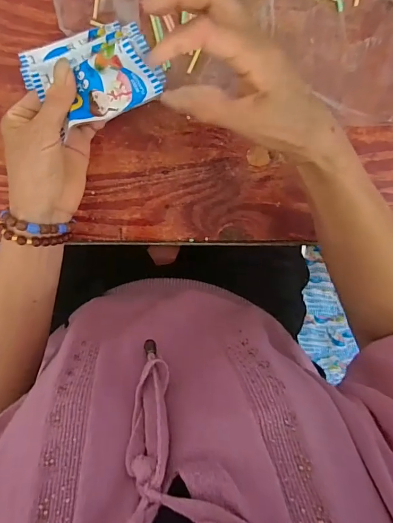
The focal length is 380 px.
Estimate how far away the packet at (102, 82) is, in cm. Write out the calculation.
Edge pixels: (27, 88), (148, 48)
True size ≈ 9.4 cm
Apparent size = sqrt((148 - 27)^2 + (88 - 48)^2) = 127 px
Depth = focal length * true size / apparent size = 380 * 9.4 / 127 = 28.1 cm
